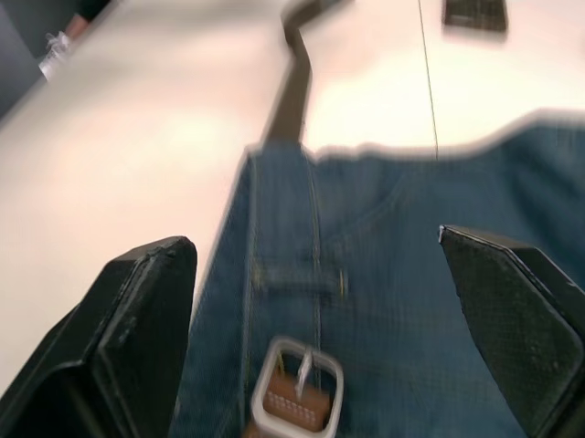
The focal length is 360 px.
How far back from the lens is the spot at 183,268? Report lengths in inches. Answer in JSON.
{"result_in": 3.4}
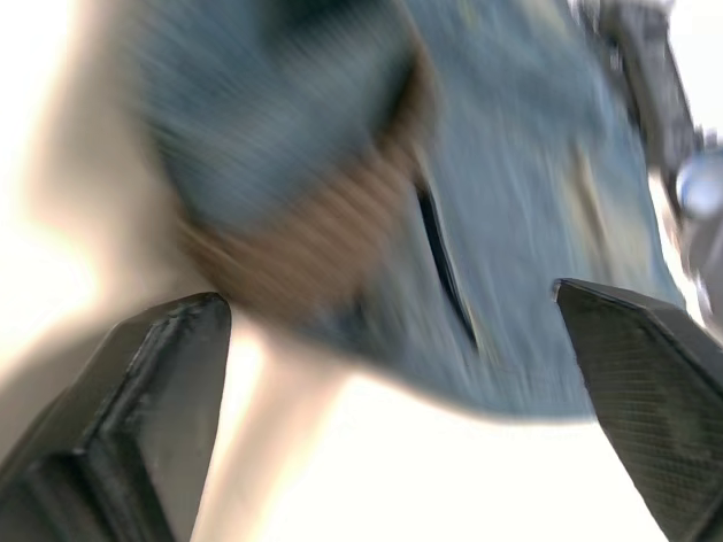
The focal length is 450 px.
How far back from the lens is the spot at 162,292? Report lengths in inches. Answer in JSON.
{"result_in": 3.6}
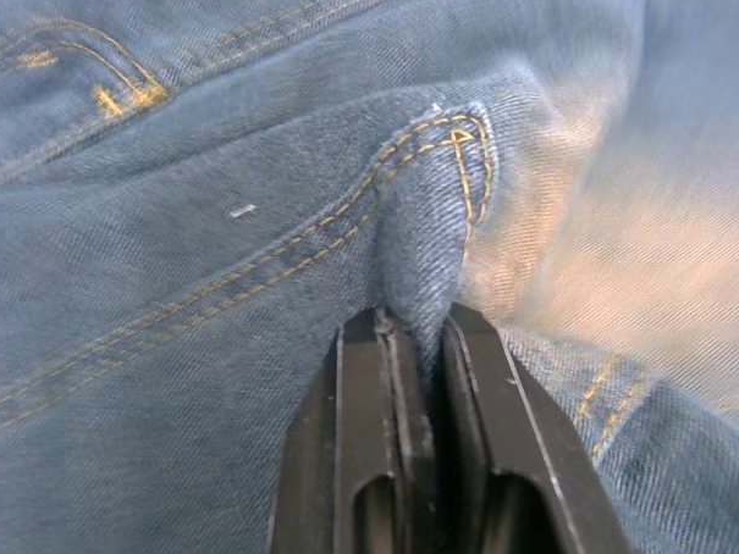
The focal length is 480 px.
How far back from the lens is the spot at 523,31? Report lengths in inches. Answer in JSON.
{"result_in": 4.9}
